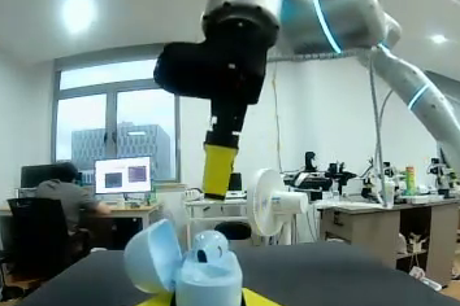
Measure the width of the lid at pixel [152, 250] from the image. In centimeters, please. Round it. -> I'd put it at 2cm.
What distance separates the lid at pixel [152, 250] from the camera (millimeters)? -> The lid at pixel [152, 250] sits about 101mm away.
